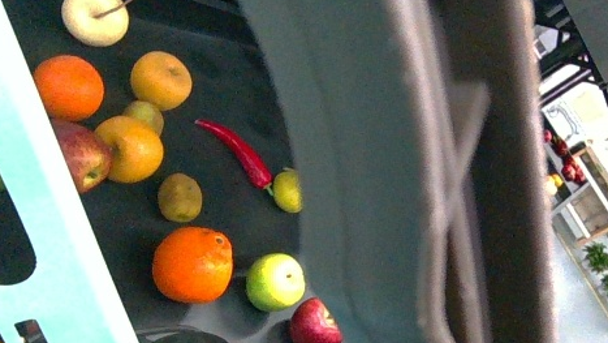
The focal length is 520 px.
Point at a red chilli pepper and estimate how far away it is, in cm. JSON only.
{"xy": [237, 153], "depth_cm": 83.7}
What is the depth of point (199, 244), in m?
0.600
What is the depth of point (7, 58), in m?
0.179
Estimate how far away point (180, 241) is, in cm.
60.1
